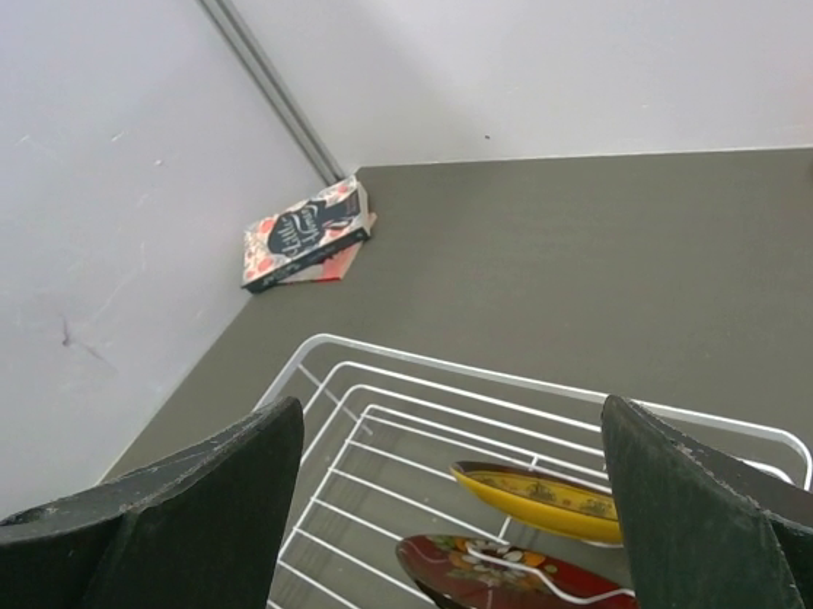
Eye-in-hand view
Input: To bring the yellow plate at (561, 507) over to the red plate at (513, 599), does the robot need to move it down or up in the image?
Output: down
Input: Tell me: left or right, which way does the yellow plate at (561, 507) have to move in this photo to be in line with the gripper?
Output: left
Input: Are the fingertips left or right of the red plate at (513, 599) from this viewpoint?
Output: left
